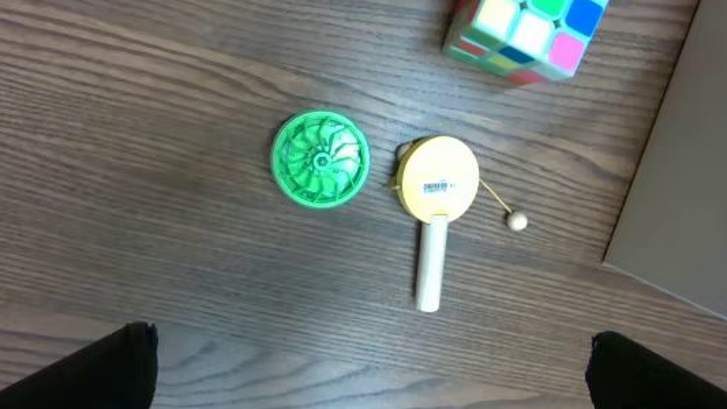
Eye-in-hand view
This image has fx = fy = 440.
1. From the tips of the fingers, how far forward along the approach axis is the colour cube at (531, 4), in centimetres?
15 cm
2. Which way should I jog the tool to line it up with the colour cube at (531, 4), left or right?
right
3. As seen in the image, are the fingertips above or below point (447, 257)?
below
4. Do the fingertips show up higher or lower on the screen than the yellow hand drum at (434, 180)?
lower
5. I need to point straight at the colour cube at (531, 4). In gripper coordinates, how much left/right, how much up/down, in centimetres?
right 7 cm, up 6 cm
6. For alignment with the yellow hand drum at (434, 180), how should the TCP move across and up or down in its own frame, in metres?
right 0.03 m, down 0.03 m
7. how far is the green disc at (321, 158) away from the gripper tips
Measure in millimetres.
147 mm
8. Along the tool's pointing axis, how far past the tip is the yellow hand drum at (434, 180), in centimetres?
15 cm
